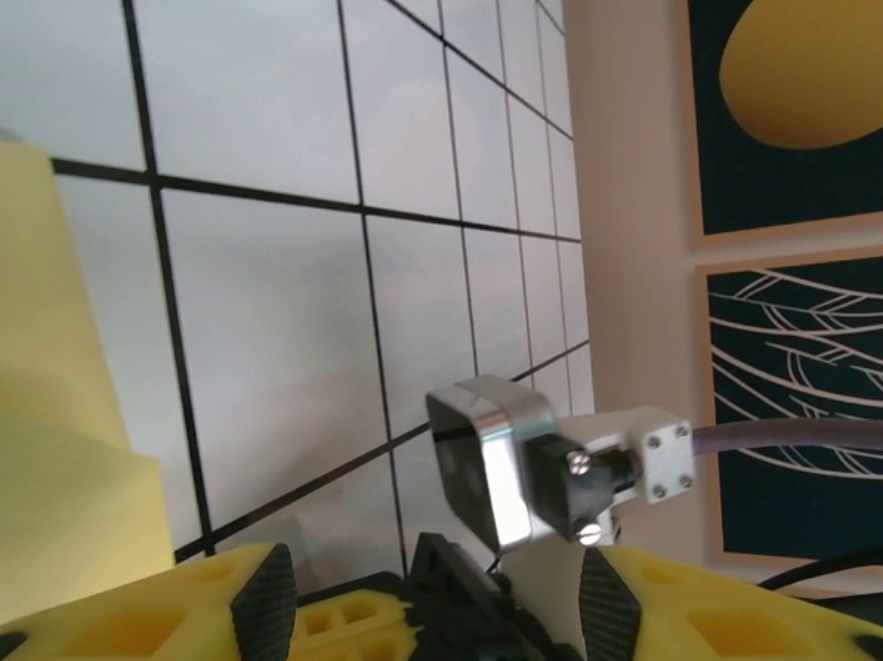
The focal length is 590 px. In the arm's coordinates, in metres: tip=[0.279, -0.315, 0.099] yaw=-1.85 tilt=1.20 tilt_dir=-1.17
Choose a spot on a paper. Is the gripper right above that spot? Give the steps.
Paper: pixel (25, 444)
Going straight down, the gripper lands at: (88, 534)
Gap right in the image ≈ -0.015 m
Gap up in the image ≈ 0.021 m
Image right, in the arm's axes = (cos(yaw), sin(yaw)) = (cos(-1.85), sin(-1.85)) = (-0.276, -0.961)
Image up, in the arm's axes = (-sin(yaw), cos(yaw)) = (0.961, -0.276)
Move = gap right × image right + gap up × image up = -0.015 × (-0.276, -0.961) + 0.021 × (0.961, -0.276) = (0.024, 0.009) m
New position = tip + move = (0.279, -0.315) + (0.024, 0.009) = (0.303, -0.306) m
Length of the move = √(0.024² + 0.009²) = 0.026 m
Lined up (within 0.02 m)? 0.026 ≥ 0.02, so no
